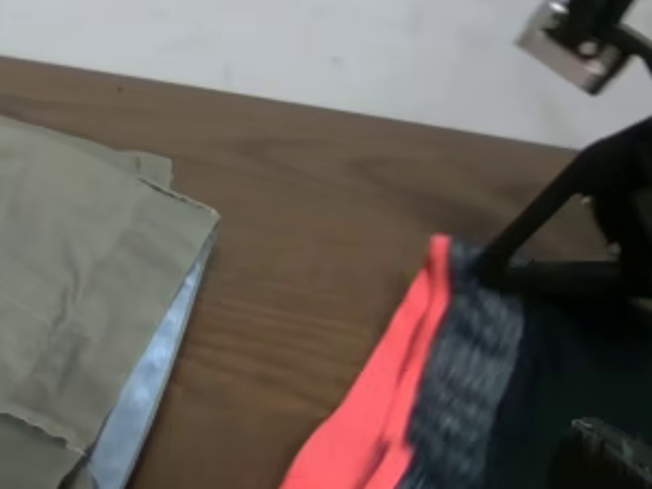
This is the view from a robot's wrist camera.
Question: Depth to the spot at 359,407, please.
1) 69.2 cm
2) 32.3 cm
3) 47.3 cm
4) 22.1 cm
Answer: 2) 32.3 cm

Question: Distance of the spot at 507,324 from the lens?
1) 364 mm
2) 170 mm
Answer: 1) 364 mm

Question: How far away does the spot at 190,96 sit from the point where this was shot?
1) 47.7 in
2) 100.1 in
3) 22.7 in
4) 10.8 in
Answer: 3) 22.7 in

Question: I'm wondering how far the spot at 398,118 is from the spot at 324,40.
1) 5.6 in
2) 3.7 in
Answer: 2) 3.7 in

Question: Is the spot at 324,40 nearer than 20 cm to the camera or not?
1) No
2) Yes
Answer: 1) No

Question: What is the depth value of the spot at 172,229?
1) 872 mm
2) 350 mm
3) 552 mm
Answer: 2) 350 mm

